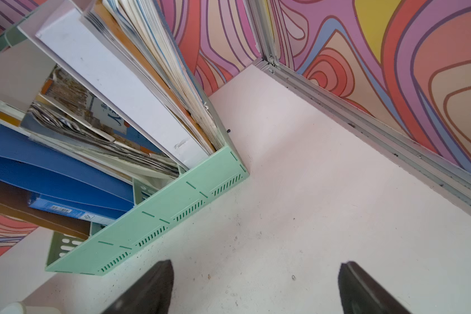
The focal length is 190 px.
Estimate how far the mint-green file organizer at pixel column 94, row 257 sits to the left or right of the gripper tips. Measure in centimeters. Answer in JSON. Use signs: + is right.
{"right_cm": -27.3}
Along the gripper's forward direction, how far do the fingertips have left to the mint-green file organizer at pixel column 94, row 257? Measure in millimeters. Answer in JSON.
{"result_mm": 147}
